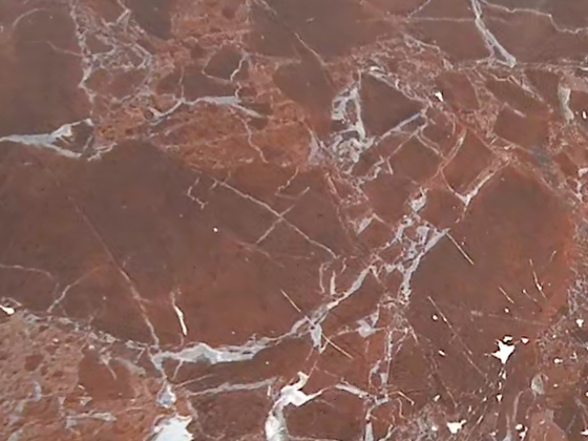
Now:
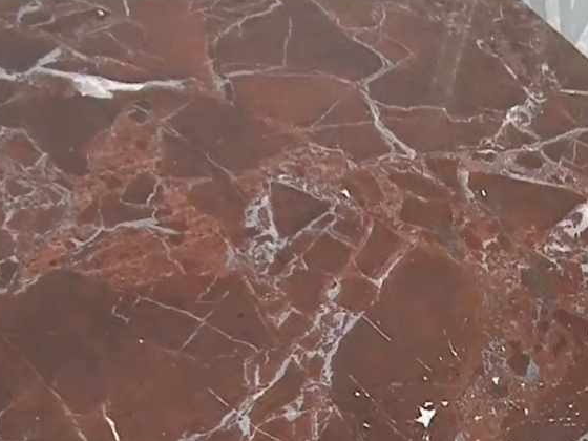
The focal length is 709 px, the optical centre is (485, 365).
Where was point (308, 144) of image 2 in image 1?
[403, 35]
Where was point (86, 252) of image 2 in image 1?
[164, 125]
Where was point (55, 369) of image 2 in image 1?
[125, 247]
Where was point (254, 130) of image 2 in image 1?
[348, 13]
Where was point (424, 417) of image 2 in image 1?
[502, 352]
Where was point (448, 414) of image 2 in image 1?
[528, 352]
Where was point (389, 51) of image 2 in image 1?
out of view
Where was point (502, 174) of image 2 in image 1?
out of view
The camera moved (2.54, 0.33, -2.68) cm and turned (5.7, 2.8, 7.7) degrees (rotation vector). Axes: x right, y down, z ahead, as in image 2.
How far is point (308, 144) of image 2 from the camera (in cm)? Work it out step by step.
Match in image 1: (403, 35)
Lens distortion: small, but non-square pixels can throw off triangulation
Estimated depth: about 48.1 cm
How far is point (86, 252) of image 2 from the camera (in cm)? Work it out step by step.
Match in image 1: (164, 125)
Lens distortion: small, but non-square pixels can throw off triangulation
Estimated depth: about 37.2 cm
